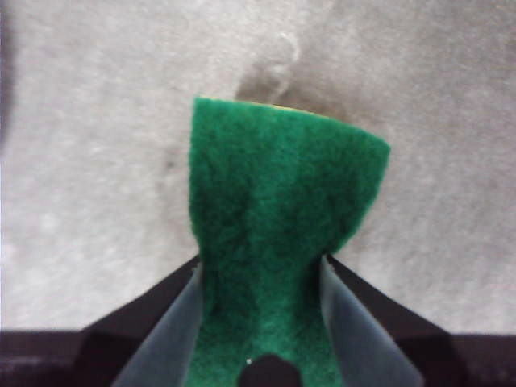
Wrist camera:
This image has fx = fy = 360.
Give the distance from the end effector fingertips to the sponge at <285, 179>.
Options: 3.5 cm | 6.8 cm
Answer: 3.5 cm
